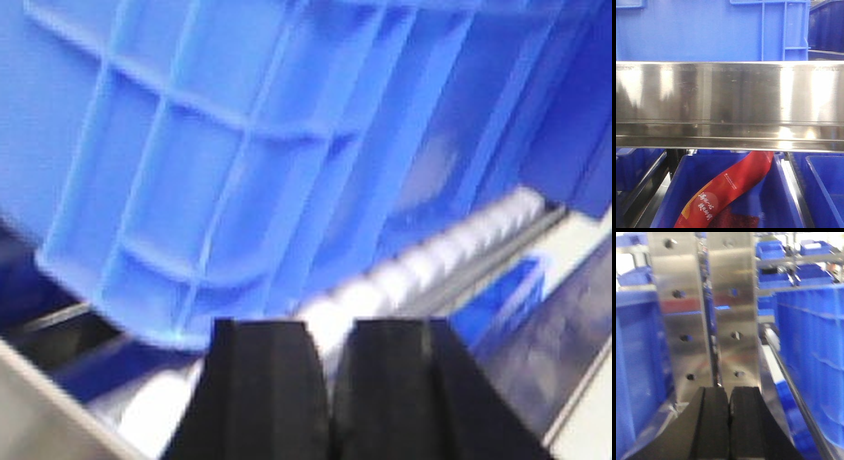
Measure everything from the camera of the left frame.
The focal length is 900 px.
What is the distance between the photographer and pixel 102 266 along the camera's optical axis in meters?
0.319

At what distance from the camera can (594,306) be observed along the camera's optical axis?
455 mm

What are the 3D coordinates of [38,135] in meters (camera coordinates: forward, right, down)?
(0.324, -0.095, -0.034)

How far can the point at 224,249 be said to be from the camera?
30.8 centimetres

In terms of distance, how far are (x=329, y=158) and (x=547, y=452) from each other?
0.809 feet

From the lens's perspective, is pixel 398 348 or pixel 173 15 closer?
pixel 398 348

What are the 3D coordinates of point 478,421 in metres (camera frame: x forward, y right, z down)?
(0.093, 0.017, 0.019)

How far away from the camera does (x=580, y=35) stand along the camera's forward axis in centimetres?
56.2

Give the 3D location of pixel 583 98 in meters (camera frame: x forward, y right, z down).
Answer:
(0.633, 0.196, -0.092)

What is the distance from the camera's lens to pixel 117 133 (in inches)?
12.00

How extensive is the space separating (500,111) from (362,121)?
203 millimetres

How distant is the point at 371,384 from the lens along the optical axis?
10.5cm

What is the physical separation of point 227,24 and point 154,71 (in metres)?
0.032

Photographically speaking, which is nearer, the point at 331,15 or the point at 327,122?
the point at 331,15

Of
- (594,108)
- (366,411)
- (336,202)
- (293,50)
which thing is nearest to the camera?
(366,411)

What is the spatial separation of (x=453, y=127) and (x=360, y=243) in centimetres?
8.9

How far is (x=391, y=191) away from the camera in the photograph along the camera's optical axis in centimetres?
39.7

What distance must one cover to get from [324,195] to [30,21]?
121mm

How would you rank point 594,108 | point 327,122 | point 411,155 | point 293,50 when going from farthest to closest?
point 594,108, point 411,155, point 327,122, point 293,50

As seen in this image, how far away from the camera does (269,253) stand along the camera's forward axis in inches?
12.87

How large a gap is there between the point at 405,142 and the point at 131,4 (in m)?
0.147

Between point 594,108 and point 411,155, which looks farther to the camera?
point 594,108

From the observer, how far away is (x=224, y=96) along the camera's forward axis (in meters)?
0.284
